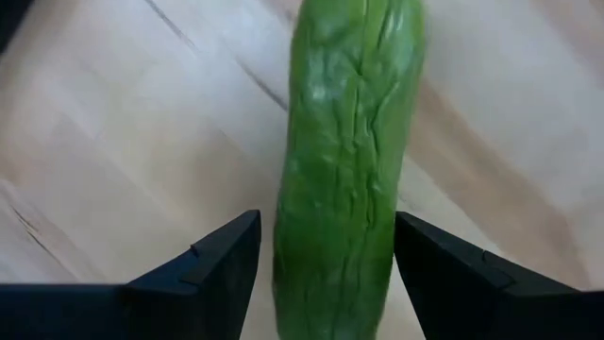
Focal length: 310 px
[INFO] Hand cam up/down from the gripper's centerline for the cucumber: up
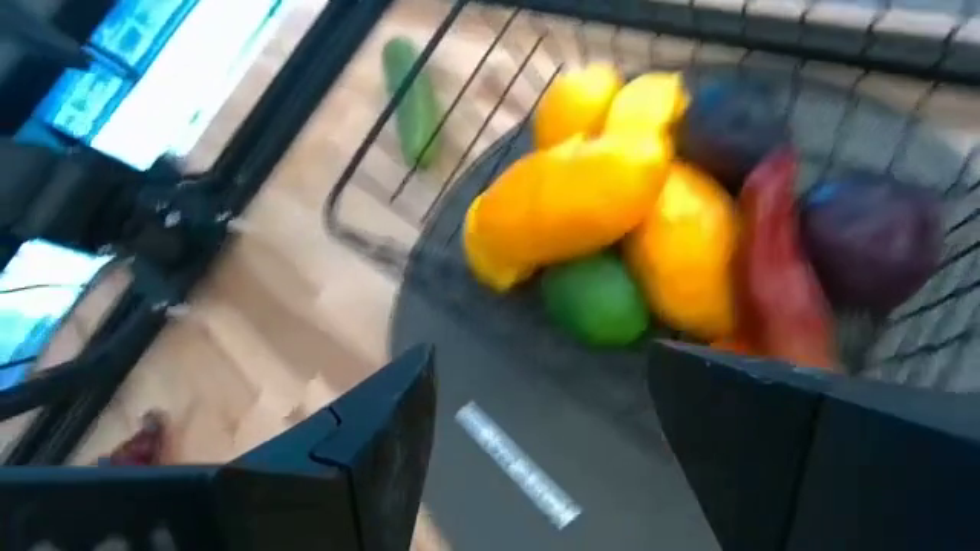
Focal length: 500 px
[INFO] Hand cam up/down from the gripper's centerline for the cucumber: up
